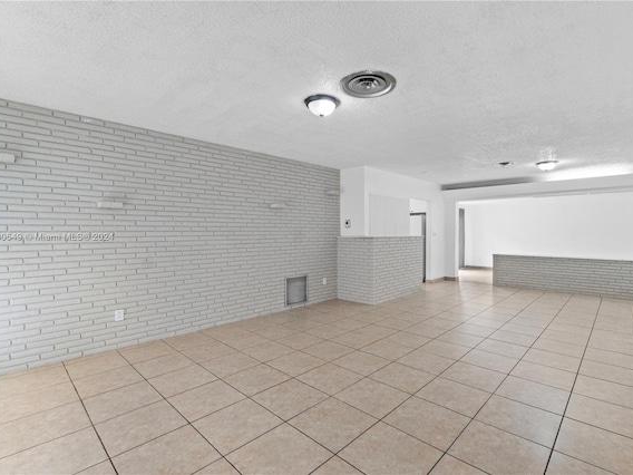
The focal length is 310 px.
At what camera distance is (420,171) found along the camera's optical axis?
21.8 feet

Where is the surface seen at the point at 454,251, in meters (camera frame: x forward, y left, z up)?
(8.82, -3.94, -0.40)

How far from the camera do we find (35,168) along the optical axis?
3.33 meters

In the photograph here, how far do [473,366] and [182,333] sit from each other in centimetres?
363

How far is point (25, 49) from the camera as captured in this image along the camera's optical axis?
2.31 meters

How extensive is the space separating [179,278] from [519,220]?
9.60 metres

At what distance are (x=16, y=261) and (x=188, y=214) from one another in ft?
5.85

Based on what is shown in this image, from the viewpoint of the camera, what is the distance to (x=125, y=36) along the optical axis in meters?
2.13

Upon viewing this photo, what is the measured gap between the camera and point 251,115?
3.54 meters

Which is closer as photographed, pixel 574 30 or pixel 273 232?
pixel 574 30

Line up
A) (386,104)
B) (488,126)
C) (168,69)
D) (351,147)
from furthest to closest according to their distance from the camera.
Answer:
(351,147) > (488,126) > (386,104) > (168,69)

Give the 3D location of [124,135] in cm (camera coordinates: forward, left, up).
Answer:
(387, 231, 123)

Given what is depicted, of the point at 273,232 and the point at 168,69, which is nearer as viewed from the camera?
the point at 168,69

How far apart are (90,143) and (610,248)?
1033 cm

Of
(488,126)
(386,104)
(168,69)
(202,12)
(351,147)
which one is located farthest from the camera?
(351,147)

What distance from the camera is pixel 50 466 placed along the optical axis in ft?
6.37

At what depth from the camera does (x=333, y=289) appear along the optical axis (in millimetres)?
6432

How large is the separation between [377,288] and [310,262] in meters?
1.38

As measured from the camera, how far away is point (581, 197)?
7852 mm

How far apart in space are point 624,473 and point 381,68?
3.04m

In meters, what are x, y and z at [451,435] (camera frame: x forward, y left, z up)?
(2.10, -0.92, -1.34)

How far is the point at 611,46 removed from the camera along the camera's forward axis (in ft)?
6.82

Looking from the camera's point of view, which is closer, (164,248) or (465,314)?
(164,248)
